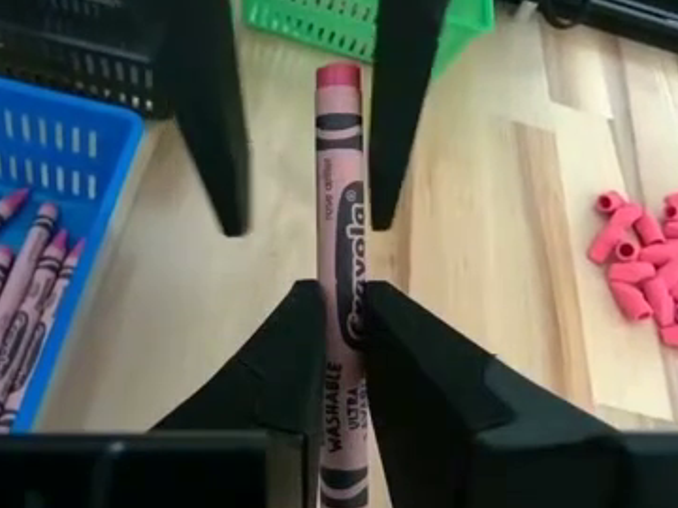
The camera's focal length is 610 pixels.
[request] need to line up on the crayon @ 341,264, how much each way
[reply] left by 2 millimetres; up by 9 millimetres
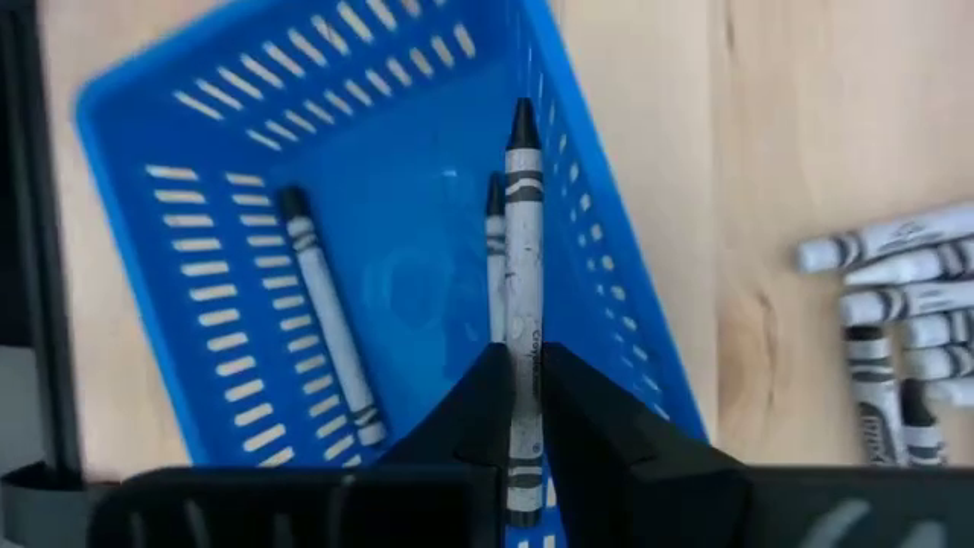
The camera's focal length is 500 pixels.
[request] need to line up on the grey crayon @ 524,289, how much each way
[reply] left by 2 millimetres; up by 17 millimetres
